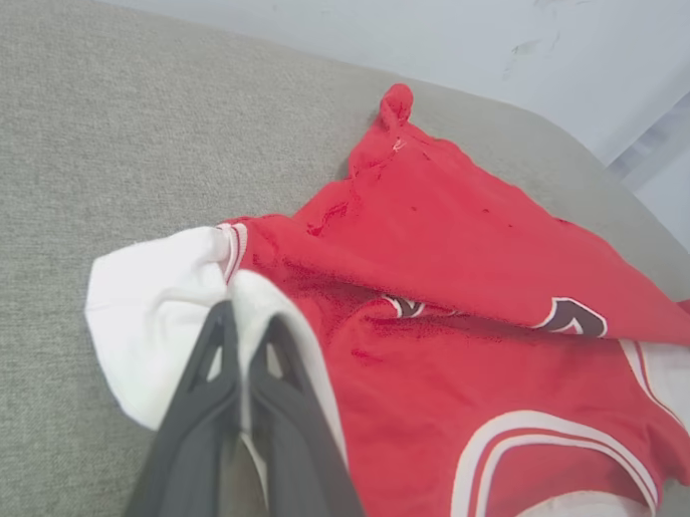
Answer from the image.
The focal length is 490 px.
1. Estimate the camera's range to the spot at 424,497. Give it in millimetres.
about 202 millimetres
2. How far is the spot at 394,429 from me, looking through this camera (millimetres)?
about 216 millimetres
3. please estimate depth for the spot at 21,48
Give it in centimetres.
about 26.3 centimetres
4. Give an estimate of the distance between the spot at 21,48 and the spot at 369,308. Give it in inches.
about 9.8 inches
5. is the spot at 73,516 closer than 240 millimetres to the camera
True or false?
true
